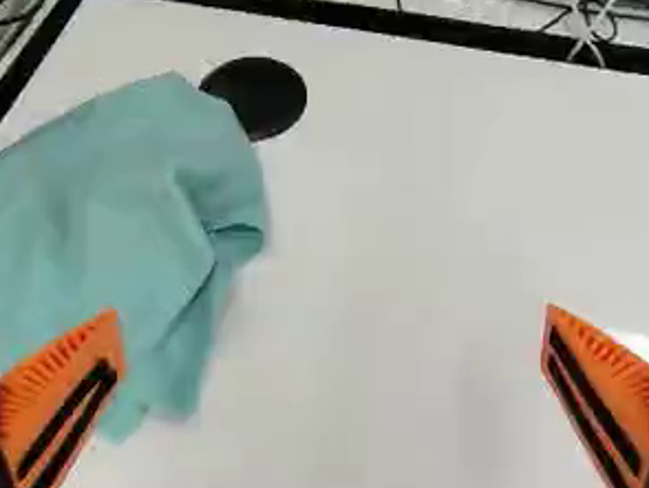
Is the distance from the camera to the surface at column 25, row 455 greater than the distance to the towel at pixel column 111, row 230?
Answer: no
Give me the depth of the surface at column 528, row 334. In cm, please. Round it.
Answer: 34cm
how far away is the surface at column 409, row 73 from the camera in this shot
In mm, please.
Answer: 433mm
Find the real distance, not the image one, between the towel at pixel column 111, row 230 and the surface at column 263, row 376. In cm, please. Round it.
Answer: 13cm
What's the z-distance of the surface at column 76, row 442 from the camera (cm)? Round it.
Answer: 15cm
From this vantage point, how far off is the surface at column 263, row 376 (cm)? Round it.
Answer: 32cm
